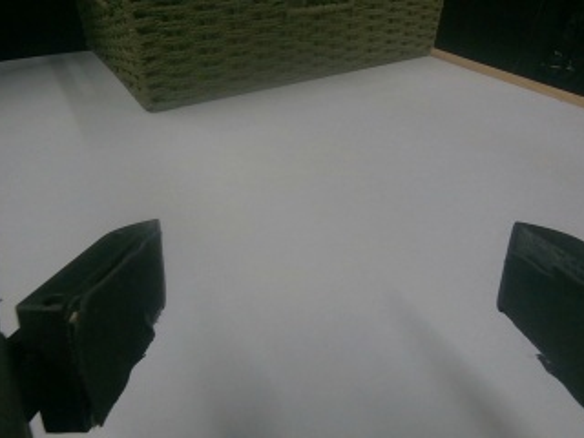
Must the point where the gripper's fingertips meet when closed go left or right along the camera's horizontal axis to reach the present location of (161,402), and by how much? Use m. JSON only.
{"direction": "left", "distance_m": 0.060}

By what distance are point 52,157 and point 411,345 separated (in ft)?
0.92

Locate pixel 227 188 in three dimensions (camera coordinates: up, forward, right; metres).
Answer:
(0.020, 0.270, -0.044)

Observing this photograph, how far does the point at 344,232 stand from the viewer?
237 millimetres

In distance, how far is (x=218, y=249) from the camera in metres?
0.22

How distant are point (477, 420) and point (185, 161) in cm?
24.1

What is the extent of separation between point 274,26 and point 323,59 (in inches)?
2.73

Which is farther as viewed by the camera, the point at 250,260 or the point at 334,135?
the point at 334,135

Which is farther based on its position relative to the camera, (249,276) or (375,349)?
(249,276)

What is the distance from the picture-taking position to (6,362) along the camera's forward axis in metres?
0.06

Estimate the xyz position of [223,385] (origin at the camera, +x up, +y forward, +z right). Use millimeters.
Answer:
(-68, 161, -28)

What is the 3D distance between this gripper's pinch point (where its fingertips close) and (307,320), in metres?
0.09

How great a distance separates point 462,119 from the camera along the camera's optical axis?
0.36 meters

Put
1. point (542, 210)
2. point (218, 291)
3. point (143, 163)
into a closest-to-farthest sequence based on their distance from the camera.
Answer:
point (218, 291), point (542, 210), point (143, 163)

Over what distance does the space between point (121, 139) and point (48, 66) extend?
0.22 meters

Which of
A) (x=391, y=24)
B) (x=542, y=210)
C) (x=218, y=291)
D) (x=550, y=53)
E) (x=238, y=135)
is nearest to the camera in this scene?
(x=218, y=291)

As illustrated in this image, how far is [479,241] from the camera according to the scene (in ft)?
0.77

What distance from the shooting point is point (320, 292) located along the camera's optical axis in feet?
0.66

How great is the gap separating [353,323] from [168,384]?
8.5 centimetres

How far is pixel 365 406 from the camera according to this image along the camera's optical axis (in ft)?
0.51

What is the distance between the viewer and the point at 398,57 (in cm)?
46.8

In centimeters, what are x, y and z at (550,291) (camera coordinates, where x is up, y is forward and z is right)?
(-1.4, 7.9, 5.1)

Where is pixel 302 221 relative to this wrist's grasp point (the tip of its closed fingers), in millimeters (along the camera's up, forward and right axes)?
(5, 132, -2)

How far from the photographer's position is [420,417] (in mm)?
153

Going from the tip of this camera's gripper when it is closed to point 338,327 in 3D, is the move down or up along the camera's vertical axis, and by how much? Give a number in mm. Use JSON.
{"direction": "down", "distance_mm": 44}

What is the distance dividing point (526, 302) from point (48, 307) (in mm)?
91

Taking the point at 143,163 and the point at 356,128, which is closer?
the point at 143,163
